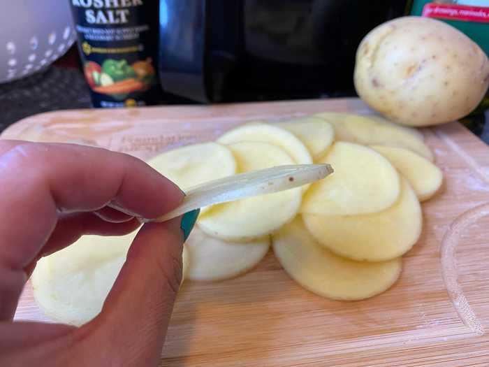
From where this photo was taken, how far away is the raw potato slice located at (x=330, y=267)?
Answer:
32.6 cm
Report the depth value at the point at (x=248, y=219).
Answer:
34.3 cm
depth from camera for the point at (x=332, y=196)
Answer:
35.4 cm
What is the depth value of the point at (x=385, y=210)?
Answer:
34.9 cm
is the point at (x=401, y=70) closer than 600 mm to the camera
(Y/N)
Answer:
Y
